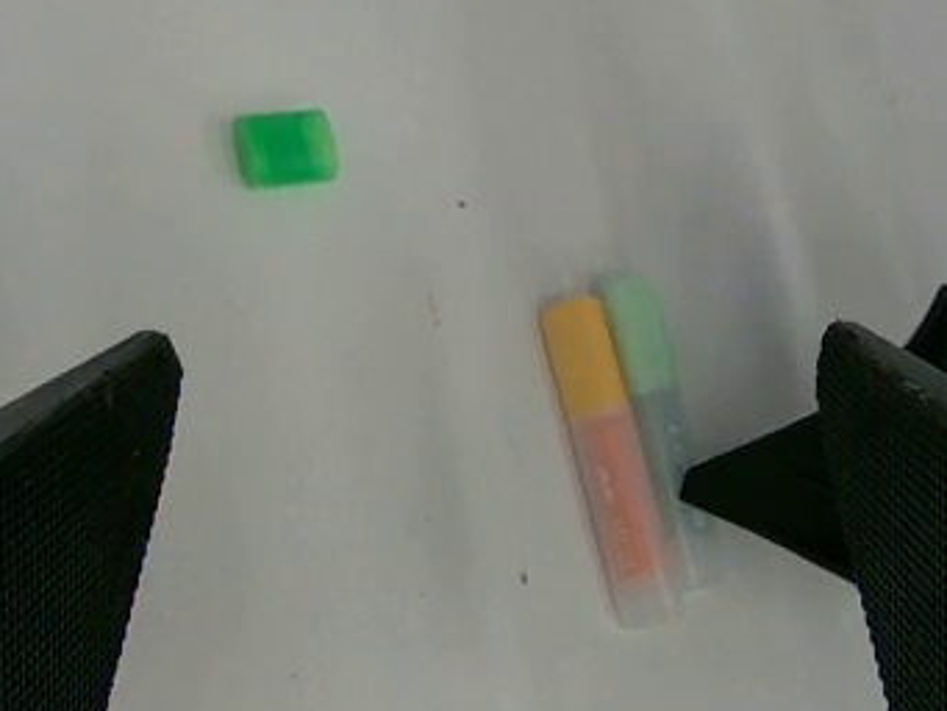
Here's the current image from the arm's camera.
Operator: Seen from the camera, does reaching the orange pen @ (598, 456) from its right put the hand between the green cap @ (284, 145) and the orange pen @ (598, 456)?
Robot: No.
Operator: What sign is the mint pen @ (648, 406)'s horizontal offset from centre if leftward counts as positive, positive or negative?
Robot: Negative.
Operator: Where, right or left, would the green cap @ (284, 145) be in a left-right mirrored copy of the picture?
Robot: Right.
